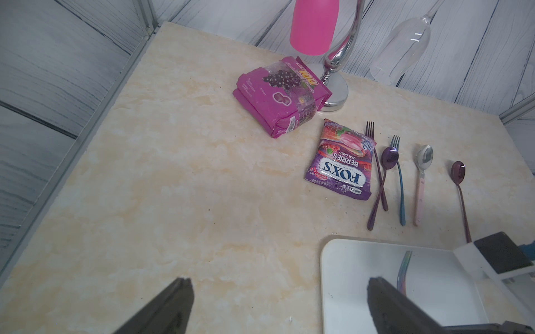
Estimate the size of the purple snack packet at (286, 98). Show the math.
Actual size ≈ 13.7 cm
Endpoints: (258, 68), (307, 120)
Size in pixels = √((307 - 258)² + (120 - 68)²) = 71 px
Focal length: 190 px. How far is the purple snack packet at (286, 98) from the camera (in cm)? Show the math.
Distance = focal length × actual size / size in pixels = 190 × 13.7 / 71 = 36.7 cm
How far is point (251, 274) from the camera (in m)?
0.275
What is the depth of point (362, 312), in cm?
28.5
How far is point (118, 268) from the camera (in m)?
0.245
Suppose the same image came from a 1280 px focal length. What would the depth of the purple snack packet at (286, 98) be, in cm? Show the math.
Distance = focal length × actual size / size in pixels = 1280 × 13.7 / 71 = 247.0 cm
